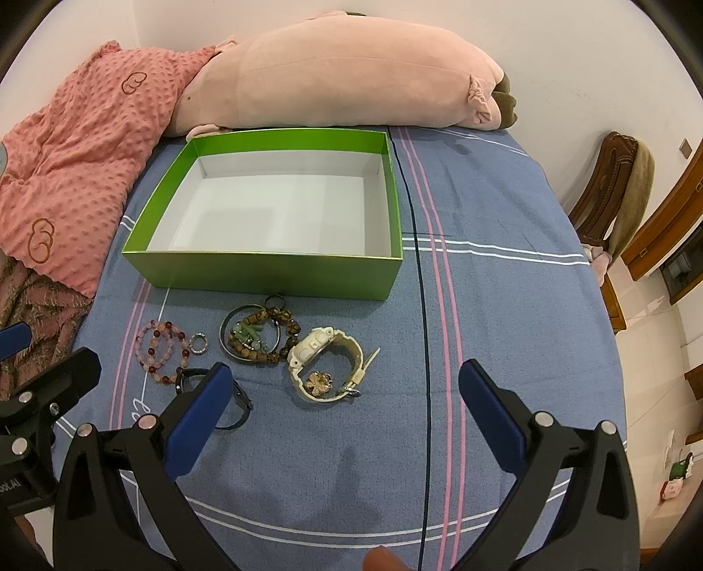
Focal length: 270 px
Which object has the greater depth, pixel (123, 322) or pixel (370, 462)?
Pixel (123, 322)
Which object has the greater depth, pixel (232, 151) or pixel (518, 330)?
Pixel (232, 151)
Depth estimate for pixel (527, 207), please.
36.8 cm
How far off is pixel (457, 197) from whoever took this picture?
36.2 cm
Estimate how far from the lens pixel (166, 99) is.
32.3 cm
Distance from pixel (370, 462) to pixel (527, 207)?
43.6 cm
